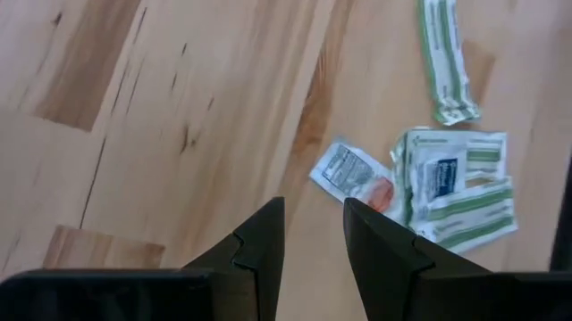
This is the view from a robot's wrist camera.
How far into the scene is the surface at (144, 89), counting from the camera?
[A] 6.6 cm
[B] 12.7 cm
-> B
How far from the camera would you say the surface at (29, 24) is?
[A] 20.4 cm
[B] 6.2 cm
[C] 11.3 cm
-> C
what is distance of the surface at (167, 230) to the camera
[A] 13.1 cm
[B] 23.8 cm
-> A
For this image, is the surface at (219, 240) less than 29 cm away from the camera?
[A] No
[B] Yes
-> B
Depth estimate for the surface at (320, 221), please.
[A] 15.8 cm
[B] 27.2 cm
-> A
Depth-wise, the surface at (57, 15) or the surface at (391, 234): which comes first?
[A] the surface at (391, 234)
[B] the surface at (57, 15)
-> A
Estimate how far the surface at (29, 24) lies from the surface at (219, 240) in the physical scene.
[A] 2.5 cm
[B] 11.8 cm
[C] 25.4 cm
[D] 5.4 cm
-> B
